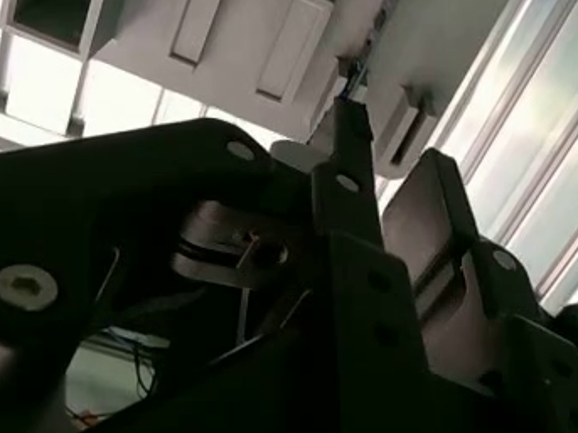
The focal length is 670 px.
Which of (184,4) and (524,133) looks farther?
(524,133)

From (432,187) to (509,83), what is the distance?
20.2cm

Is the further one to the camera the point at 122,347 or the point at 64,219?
the point at 122,347

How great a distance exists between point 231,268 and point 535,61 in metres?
0.256

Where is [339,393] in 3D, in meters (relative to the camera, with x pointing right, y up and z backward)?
(0.006, -0.020, -0.074)

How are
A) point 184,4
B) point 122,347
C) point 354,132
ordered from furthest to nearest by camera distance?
point 122,347, point 184,4, point 354,132

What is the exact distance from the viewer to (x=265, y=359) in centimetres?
8.4

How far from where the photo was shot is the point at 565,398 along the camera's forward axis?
0.087 meters

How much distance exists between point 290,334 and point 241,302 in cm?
2.7

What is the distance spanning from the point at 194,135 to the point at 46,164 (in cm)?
2.7

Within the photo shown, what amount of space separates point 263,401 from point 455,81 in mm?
270

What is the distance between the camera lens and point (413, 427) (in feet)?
0.243

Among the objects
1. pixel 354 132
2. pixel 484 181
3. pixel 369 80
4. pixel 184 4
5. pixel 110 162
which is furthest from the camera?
pixel 484 181

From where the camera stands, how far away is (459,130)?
0.338 meters

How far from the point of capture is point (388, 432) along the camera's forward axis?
0.236 ft

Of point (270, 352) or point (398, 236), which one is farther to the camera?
point (398, 236)

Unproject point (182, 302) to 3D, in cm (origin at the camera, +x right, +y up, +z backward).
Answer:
(-1.7, -1.4, -11.0)

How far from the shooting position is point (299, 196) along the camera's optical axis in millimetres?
118

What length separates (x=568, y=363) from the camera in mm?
95

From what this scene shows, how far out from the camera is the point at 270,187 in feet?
0.377

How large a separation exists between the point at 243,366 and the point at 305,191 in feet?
0.148

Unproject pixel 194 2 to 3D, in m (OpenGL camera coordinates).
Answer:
(-0.042, 0.096, -0.302)

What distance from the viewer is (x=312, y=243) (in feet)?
0.344
